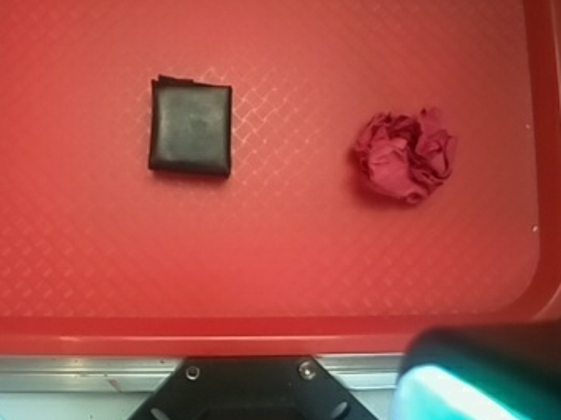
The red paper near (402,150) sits 25.2 cm from the camera.
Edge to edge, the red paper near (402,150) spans 4.5 cm.
